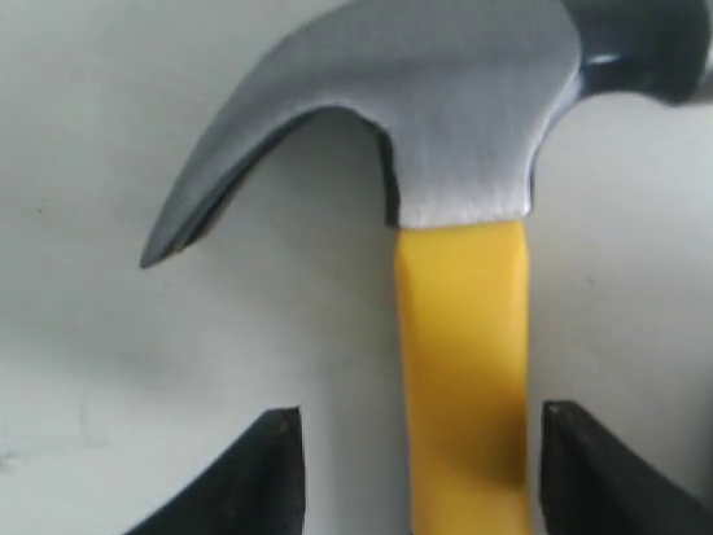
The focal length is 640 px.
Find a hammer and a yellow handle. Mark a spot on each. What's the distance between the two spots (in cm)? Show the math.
Hammer: at (462, 84), depth: about 9.9 cm
Yellow handle: at (462, 277), depth: about 11.0 cm
Offset across the image: about 3.0 cm
Depth offset = 11.0 - 9.9 = 1.1 cm
Straight-line distance = sqrt(offset across the image^2 + depth offset^2) = sqrt(3.0^2 + 1.1^2) = 3.2 cm
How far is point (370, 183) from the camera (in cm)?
13.1
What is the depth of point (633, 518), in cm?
7.8
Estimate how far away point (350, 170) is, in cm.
13.0
